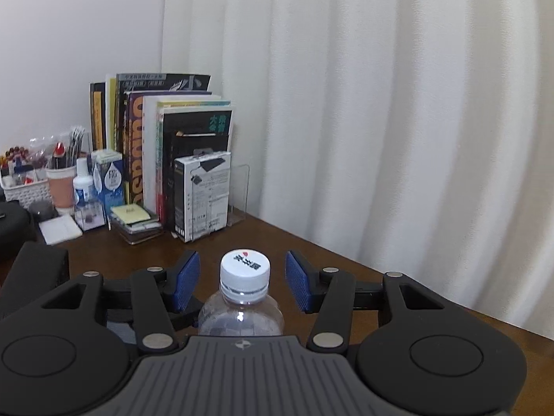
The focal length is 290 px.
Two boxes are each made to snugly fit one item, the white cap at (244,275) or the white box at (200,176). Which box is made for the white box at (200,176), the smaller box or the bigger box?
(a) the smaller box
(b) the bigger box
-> b
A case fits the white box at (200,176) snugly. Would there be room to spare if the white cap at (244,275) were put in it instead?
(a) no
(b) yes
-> b
